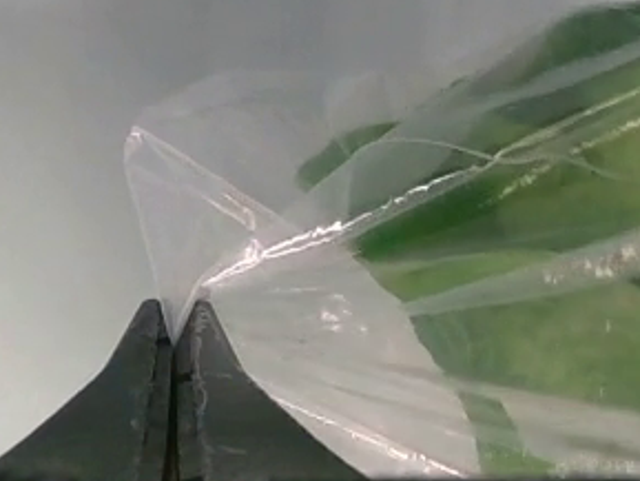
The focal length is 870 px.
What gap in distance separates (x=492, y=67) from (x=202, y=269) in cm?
13.8

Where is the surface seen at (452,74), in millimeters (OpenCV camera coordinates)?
(48, -63, 334)

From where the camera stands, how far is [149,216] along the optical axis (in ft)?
0.85

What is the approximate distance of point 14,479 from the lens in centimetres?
3.4

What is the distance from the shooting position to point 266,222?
0.28m

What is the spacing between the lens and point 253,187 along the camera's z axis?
0.905ft

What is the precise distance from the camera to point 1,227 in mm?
230

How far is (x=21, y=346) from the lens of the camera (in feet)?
0.80

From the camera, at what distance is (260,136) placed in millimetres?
277

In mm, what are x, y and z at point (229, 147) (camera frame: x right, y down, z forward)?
(-29, -30, 270)

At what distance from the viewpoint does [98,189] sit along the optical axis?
0.25 metres

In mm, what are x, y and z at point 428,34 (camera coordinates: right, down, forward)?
(38, -75, 320)

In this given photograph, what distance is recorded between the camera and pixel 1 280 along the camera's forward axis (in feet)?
0.77

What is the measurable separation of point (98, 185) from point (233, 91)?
53 millimetres

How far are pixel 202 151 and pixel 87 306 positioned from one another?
0.06m

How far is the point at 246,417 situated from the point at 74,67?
6.46 inches
